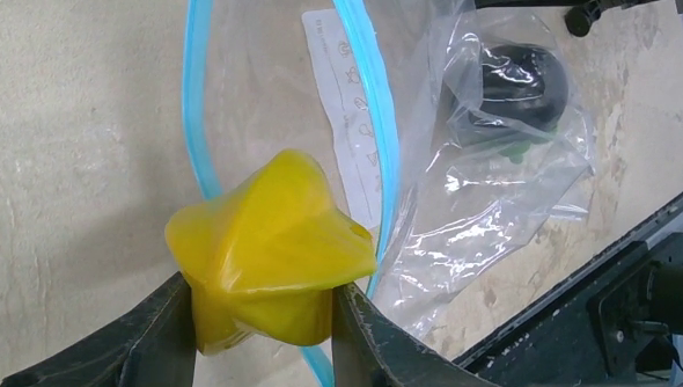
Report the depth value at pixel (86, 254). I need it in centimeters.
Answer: The camera is separated from pixel (86, 254) by 19.2 cm.
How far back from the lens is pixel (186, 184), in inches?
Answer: Pixel (186, 184) lies at roughly 8.7 in from the camera.
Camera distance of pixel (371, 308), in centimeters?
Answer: The camera is separated from pixel (371, 308) by 11.1 cm.
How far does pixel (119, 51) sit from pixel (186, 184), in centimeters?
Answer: The Euclidean distance from pixel (186, 184) to pixel (119, 51) measures 6.4 cm.
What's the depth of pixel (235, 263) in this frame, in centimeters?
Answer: The camera is separated from pixel (235, 263) by 11.9 cm.
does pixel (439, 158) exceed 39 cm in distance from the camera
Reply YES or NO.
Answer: NO
